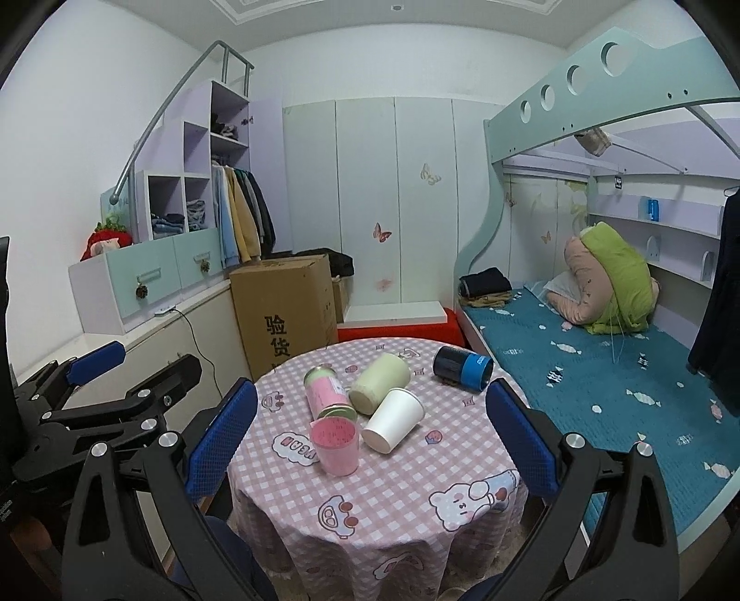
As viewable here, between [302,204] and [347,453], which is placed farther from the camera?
[302,204]

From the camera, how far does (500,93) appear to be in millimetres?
1491

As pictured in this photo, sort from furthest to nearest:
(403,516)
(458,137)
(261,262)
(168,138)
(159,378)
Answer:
1. (458,137)
2. (261,262)
3. (168,138)
4. (403,516)
5. (159,378)

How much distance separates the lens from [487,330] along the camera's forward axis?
4.508 ft

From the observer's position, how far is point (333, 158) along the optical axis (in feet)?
5.66

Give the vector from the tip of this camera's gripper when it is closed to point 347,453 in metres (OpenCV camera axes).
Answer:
(-0.029, 0.159, 0.199)

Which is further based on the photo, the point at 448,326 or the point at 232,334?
the point at 448,326

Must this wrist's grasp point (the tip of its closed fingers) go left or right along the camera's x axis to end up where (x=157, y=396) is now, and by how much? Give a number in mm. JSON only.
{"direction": "left", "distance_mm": 95}

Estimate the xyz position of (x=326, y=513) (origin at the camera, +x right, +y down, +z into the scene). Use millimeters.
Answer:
(-53, 268, 283)

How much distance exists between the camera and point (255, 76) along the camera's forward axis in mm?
1514

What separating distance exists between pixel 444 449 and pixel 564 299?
1483 millimetres

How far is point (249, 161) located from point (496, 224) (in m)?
1.74

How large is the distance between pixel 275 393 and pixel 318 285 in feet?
2.67

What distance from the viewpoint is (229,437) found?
0.09 m

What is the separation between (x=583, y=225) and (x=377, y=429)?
226.1cm

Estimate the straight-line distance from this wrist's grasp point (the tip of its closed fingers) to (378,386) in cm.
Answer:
35.0

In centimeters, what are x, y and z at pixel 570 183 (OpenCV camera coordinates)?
(151.6, -88.3, 161.7)

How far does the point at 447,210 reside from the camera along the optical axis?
179.7cm

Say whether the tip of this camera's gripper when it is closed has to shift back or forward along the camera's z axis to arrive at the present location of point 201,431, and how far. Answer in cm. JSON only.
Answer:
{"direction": "back", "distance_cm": 5.4}

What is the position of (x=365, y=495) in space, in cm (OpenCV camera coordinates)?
(-0.5, 25.6, 31.2)

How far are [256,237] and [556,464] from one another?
5.429ft

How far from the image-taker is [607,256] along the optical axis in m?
1.13

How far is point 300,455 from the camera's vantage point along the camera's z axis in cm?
38.7

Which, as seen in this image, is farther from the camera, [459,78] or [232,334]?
[459,78]

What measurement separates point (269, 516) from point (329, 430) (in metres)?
0.15

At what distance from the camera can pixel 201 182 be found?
1.24 meters

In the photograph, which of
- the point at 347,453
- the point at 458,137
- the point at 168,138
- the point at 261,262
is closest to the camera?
the point at 347,453
